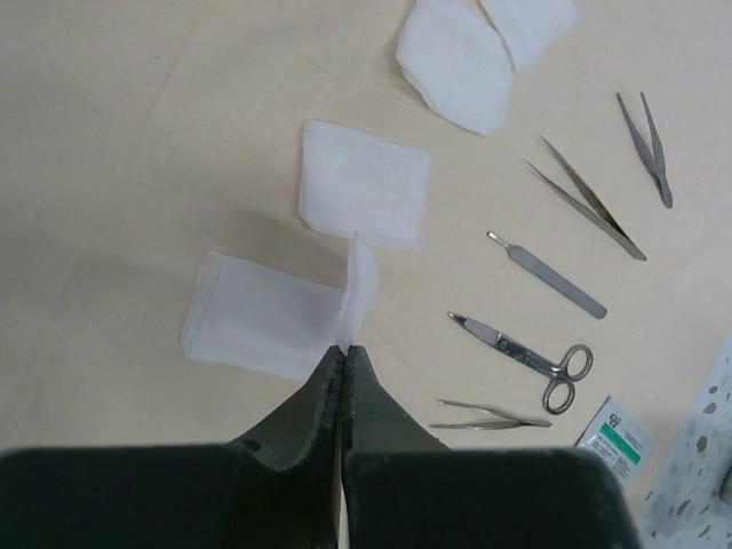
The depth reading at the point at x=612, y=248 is 0.298 m.
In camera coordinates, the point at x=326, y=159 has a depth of 0.199 m.
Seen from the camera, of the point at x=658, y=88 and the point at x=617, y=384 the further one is the point at x=617, y=384.
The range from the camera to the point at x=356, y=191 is 0.208 m.
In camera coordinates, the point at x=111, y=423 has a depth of 0.187 m.
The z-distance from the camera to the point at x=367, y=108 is 0.203 m.
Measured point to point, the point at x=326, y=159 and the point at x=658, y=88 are 0.228 m apart.
